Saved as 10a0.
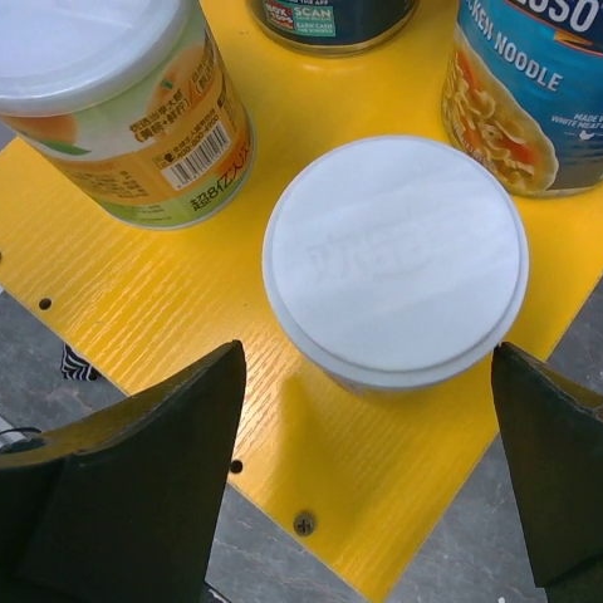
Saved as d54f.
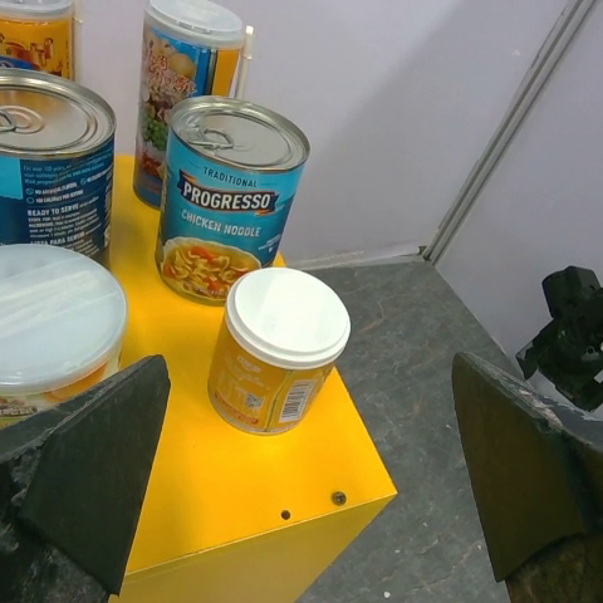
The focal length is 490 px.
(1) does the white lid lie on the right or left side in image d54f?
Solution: left
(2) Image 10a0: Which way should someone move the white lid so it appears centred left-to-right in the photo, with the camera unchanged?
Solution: left
